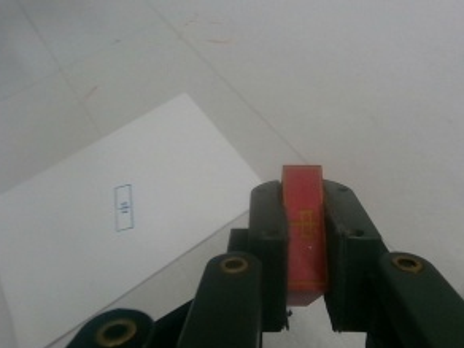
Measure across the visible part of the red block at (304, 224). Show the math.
Physical size ≈ 3.9 cm
Opposite edges: (301, 165), (308, 304)
Size in pixels = √((308 - 301)² + (304 - 165)²) = 139 px
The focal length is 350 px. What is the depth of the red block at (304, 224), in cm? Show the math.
Distance = focal length · physical size / size in pixels = 350 · 3.9 / 139 = 9.8 cm
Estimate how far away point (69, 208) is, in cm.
20.5
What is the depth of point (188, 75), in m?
0.252
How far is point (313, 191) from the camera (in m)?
0.095
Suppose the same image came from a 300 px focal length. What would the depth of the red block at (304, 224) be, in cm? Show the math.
Distance = focal length · physical size / size in pixels = 300 · 3.9 / 139 = 8.4 cm
